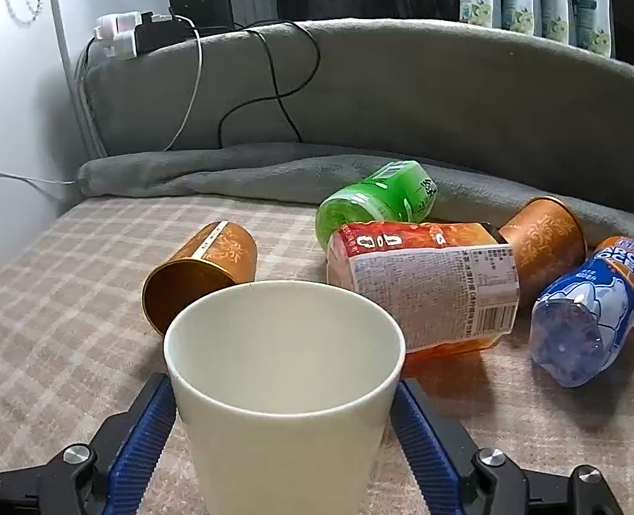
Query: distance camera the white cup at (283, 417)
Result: About 8 centimetres.
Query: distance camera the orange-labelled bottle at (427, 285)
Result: About 17 centimetres.
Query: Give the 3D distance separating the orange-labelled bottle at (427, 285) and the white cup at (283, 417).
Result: About 11 centimetres.
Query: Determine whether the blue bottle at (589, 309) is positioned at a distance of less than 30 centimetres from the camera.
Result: Yes.
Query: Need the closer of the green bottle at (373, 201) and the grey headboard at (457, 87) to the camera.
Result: The green bottle.
